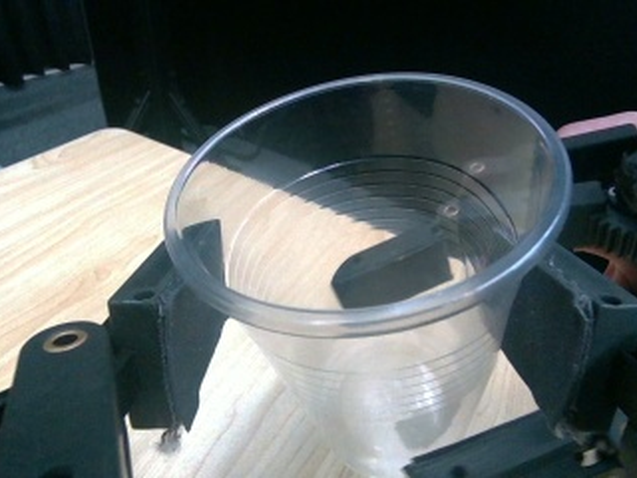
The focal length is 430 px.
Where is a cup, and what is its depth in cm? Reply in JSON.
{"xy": [383, 184], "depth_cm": 13.8}
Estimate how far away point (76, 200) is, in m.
0.400
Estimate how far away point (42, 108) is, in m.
1.826
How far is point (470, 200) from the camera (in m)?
0.114
